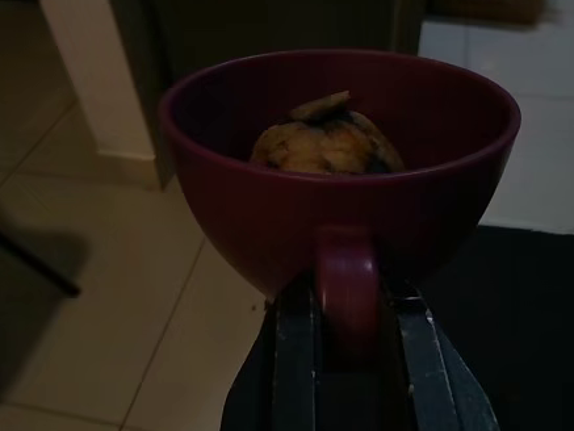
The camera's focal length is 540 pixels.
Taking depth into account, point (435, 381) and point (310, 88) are twelve centimetres apart.
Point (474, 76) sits fifteen centimetres from the camera.
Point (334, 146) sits fourteen centimetres from the camera.
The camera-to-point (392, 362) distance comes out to eight centimetres.
